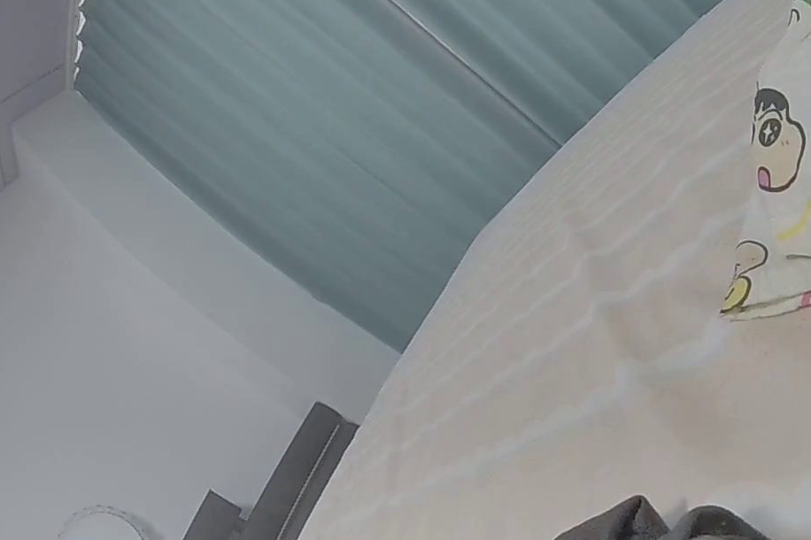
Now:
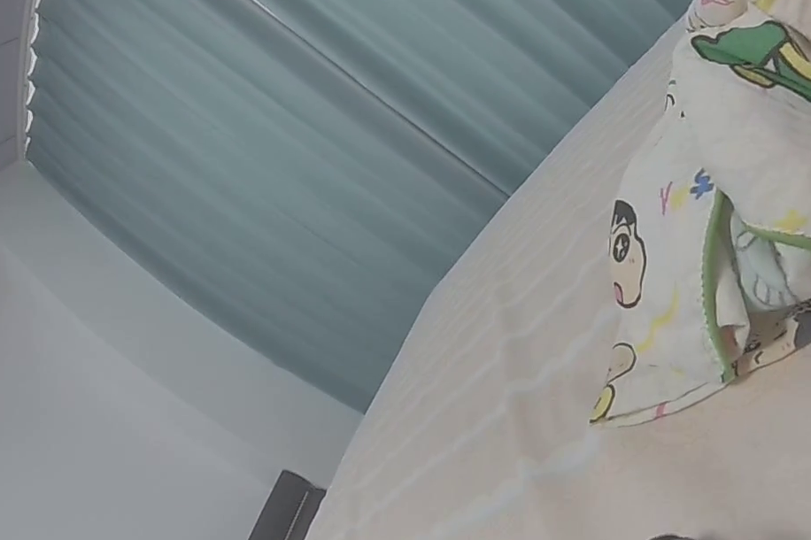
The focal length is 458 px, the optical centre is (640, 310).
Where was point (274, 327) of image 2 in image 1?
[318, 262]
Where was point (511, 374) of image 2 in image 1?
[595, 288]
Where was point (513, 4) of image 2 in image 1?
out of view
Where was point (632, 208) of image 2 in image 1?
[782, 94]
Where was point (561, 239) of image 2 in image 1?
[644, 166]
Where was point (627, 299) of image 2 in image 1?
[776, 183]
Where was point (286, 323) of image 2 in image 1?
[330, 258]
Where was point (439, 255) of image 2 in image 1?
[489, 199]
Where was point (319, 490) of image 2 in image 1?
[351, 424]
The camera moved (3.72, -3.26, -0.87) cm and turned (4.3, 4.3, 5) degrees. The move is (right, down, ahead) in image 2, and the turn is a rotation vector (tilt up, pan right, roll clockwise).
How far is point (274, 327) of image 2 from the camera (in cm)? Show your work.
Match in image 1: (318, 262)
Lens distortion: too large to triangulate
Estimated depth ≈ 190.5 cm
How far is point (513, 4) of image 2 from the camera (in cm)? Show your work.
Match in image 1: out of view, so can't triangulate
Estimated depth ≈ 116.2 cm
